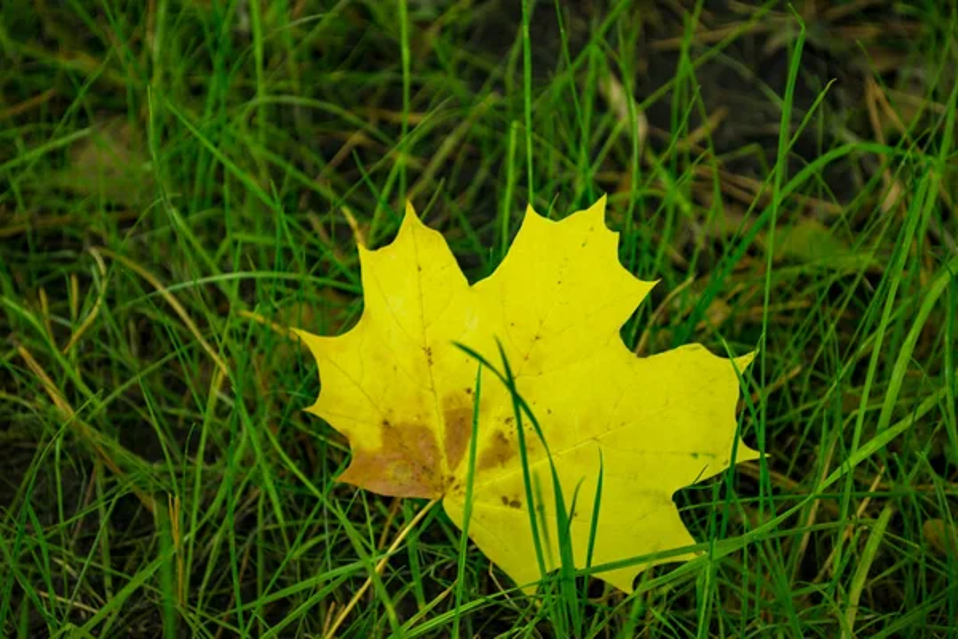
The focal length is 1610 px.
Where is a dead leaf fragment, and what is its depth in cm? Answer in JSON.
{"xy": [554, 381], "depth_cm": 43.8}
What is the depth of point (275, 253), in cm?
54.4
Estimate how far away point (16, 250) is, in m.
0.551
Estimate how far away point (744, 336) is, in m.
0.534
